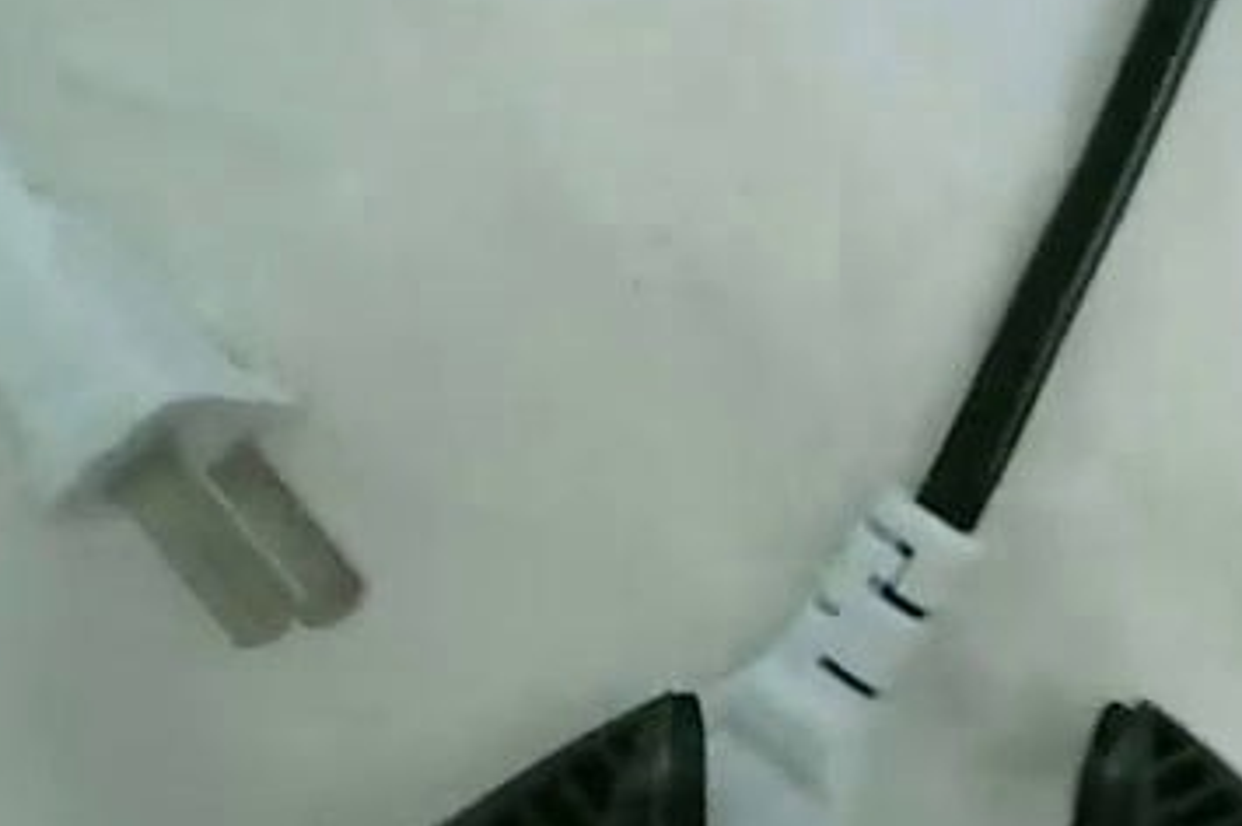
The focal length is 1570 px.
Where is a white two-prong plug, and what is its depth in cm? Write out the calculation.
Pixel: (134, 418)
Endpoints: (15, 422), (151, 280)
Apparent size = √((151 - 15)² + (422 - 280)²) = 197 px
True size ≈ 1.5 cm
Distance = focal length · true size / apparent size = 1570 · 1.5 / 197 = 12.0 cm
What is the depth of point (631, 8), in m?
0.113
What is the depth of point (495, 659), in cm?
12.9
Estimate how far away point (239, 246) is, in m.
0.123
